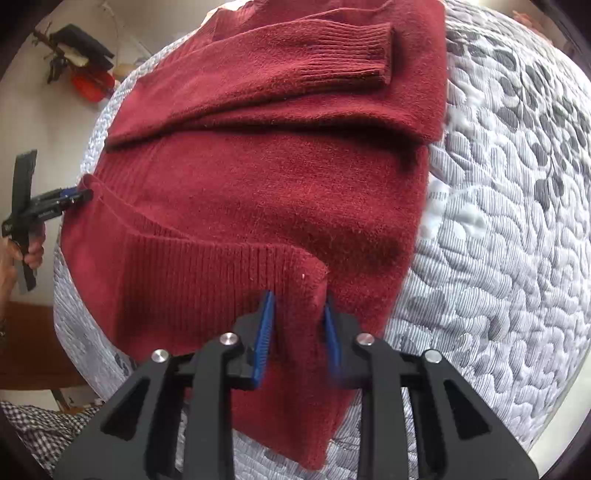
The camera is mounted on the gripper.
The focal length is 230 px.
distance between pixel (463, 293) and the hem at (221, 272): 15 cm
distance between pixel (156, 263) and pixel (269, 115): 14 cm
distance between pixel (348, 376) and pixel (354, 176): 11 cm
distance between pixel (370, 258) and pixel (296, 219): 5 cm
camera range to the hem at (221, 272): 13 cm
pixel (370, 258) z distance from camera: 12 cm
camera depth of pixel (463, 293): 11 cm
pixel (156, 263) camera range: 15 cm
